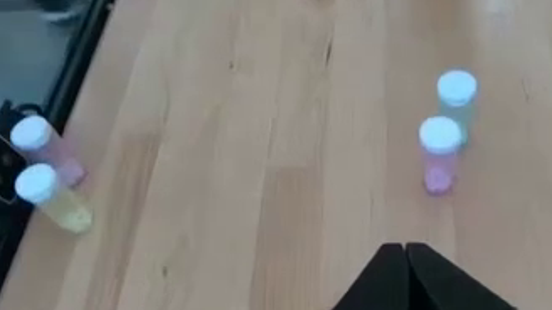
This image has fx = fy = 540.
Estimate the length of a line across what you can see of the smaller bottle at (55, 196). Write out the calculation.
Real size ≈ 6.6 cm
Endpoints: (21, 172), (92, 223)
Size in pixels = √((92 - 21)² + (223 - 172)²) = 87 px
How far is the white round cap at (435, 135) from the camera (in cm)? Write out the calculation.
Real size ≈ 2.7 cm
Endpoints: (419, 135), (461, 135)
Size in pixels = 461 - 419 = 42 px
Distance from the camera = focal length · real size / size in pixels = 540 · 2.7 / 42 = 34.7 cm
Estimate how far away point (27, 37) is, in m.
1.874
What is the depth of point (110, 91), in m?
0.496
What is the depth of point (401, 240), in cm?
38.0
